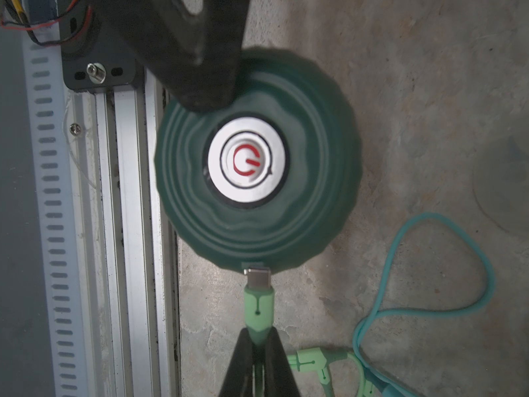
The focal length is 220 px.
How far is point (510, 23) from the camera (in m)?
0.15
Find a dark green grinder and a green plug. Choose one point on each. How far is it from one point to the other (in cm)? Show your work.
Dark green grinder: pixel (258, 223), depth: about 7.5 cm
Green plug: pixel (259, 302), depth: about 7.9 cm
Gap across the image: about 2.6 cm
Depth gap = 7.9 - 7.5 = 0.4 cm
Distance = sqrt(gap across the image^2 + depth gap^2) = sqrt(2.6^2 + 0.4^2) = 2.6 cm
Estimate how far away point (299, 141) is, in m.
0.07
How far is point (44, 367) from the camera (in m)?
0.23
